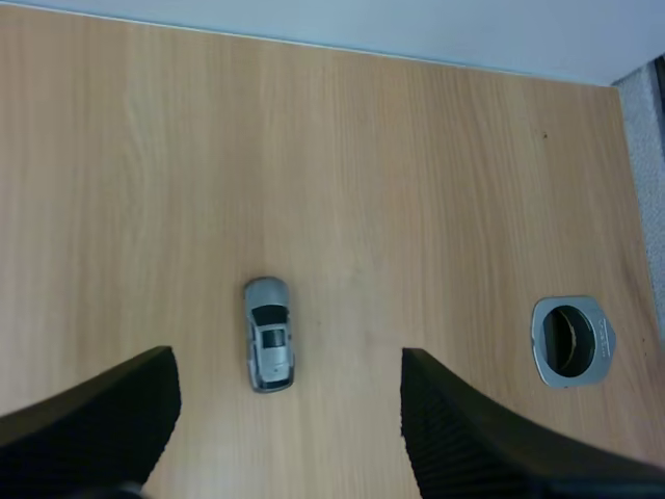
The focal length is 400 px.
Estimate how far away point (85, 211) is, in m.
0.23
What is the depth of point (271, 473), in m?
0.24
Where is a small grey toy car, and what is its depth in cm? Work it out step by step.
Location: (271, 361)
Endpoints: (266, 278), (272, 391)
Apparent size = √((272 - 266)² + (391 - 278)²) = 113 px
Real size ≈ 6.5 cm
Distance = focal length · real size / apparent size = 400 · 6.5 / 113 = 23.0 cm
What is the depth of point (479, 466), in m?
0.07
